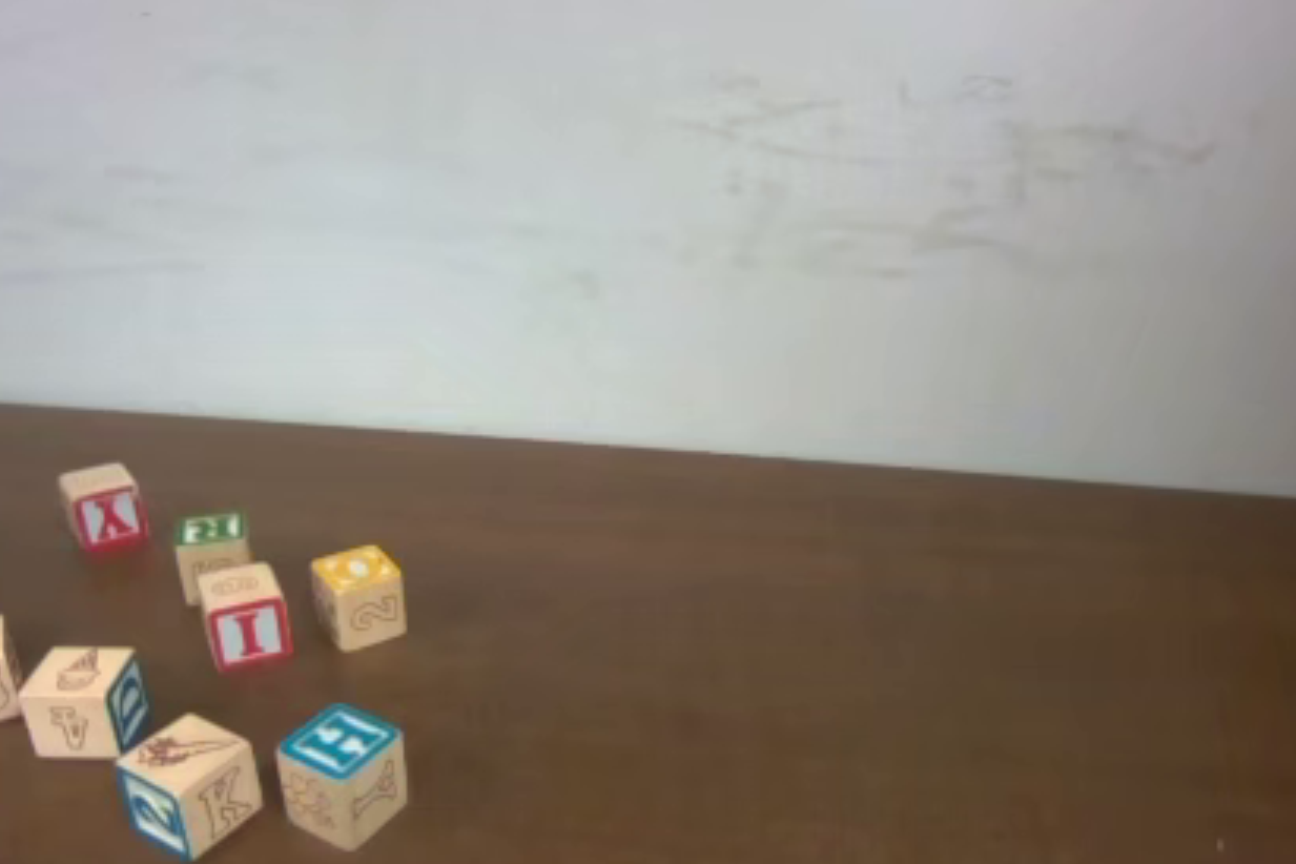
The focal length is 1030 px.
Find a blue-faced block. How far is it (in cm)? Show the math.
Pixel: (342, 774)
Opposite edges: (294, 823), (392, 725)
Size in the image = √((392 - 294)² + (823 - 725)²) = 139 px
Physical size ≈ 4.6 cm
Depth = focal length × physical size / size in the image = 1030 × 4.6 / 139 = 34.1 cm
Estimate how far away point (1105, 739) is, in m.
0.40
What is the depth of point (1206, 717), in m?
0.41
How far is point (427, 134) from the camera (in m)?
0.56
